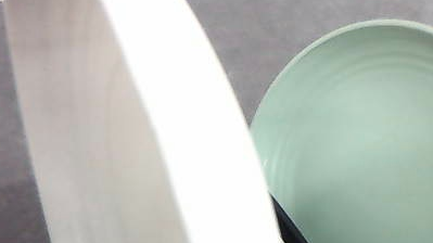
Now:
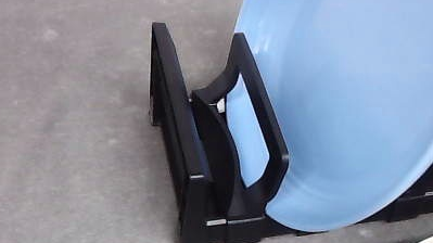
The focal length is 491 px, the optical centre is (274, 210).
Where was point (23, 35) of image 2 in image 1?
out of view
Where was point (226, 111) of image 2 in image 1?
out of view
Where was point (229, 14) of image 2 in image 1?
out of view
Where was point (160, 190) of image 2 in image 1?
out of view
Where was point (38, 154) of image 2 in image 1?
out of view
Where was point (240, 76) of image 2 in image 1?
out of view
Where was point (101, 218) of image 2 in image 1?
out of view
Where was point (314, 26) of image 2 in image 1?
out of view
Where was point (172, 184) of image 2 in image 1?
out of view
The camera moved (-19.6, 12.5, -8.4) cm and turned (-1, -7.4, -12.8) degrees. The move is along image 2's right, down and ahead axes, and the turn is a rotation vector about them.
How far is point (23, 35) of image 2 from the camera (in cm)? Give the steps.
Match in image 1: out of view, so can't triangulate
Depth ≈ 38.1 cm
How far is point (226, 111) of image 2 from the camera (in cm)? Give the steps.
Match in image 1: out of view, so can't triangulate
Depth ≈ 34.9 cm
